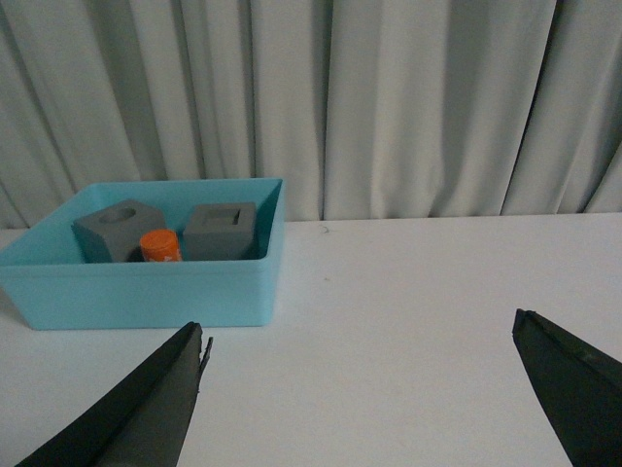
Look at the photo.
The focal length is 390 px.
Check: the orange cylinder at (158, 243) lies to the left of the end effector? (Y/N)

Y

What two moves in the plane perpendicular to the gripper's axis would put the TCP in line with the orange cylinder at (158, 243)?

7.9 in to the left, then 7.1 in down

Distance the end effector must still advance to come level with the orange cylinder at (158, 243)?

13.4 in

